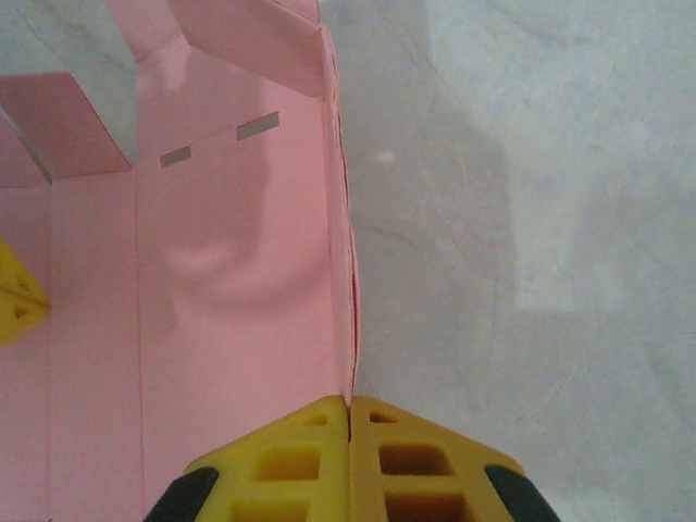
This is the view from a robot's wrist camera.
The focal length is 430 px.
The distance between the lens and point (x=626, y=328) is 7.9 inches.
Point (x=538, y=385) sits 7.7 inches from the camera.
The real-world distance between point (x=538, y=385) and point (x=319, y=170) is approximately 5.5 inches.
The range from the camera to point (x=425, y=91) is 8.3 inches.
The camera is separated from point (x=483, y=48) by 8.5 inches.
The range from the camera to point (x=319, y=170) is 7.3 inches.
